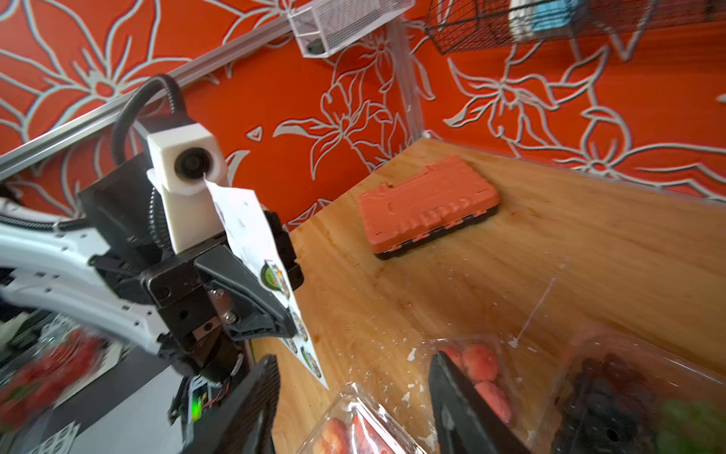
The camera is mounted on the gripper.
**Question:** Actual length of the orange box, please. Use centimeters.
**Answer:** 26.3 centimetres

**Question:** Depth-wise, which is further back, the sticker sheet @ 250,240 or the orange box?
**Answer:** the orange box

**Question:** How far are the sticker sheet @ 250,240 and the orange box @ 409,212 from each other in centimeters?
**Answer:** 42.5 centimetres

